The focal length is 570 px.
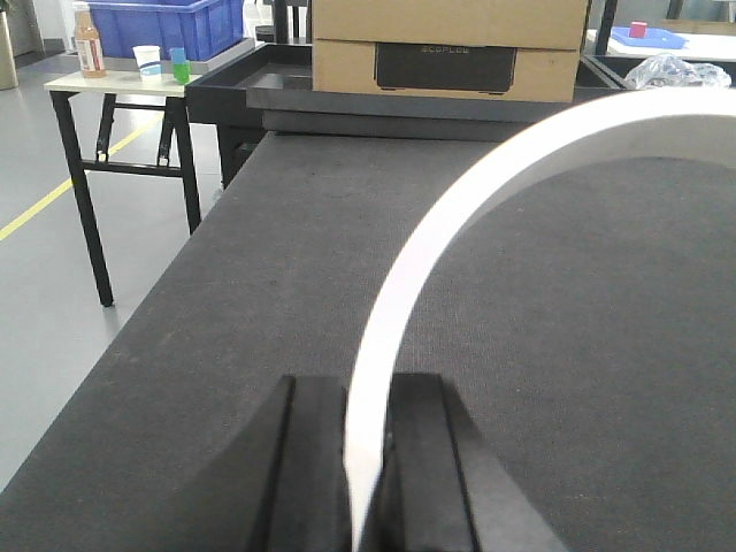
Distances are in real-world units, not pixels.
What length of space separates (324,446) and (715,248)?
75.9 centimetres

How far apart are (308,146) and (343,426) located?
95.4cm

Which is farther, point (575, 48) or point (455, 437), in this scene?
point (575, 48)

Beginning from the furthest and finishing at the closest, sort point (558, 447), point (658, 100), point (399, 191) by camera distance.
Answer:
point (399, 191)
point (558, 447)
point (658, 100)

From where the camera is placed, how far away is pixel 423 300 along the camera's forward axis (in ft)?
1.931

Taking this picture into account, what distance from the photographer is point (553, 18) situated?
3.132 feet

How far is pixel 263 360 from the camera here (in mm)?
510

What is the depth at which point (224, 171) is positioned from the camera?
1.618m

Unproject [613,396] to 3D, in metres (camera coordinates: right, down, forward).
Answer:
(0.214, 0.121, 0.470)

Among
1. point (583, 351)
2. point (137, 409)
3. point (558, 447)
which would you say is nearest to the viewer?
point (558, 447)

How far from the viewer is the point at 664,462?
16.17 inches

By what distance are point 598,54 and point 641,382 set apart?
67.13 inches

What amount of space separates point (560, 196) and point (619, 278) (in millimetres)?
228

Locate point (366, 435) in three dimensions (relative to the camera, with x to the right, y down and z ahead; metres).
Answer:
(0.002, 0.030, 0.091)

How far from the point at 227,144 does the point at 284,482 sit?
1.586 m

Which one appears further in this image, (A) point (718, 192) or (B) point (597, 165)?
(B) point (597, 165)

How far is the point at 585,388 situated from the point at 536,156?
0.421m

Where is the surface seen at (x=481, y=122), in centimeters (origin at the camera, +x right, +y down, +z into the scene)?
(23.1, -22.5, 102.1)

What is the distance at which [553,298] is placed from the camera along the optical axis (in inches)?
23.46

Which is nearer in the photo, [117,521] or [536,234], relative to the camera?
[117,521]

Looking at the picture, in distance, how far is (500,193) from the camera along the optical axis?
112mm

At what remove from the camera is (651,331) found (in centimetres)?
54.9

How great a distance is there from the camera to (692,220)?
2.517 ft
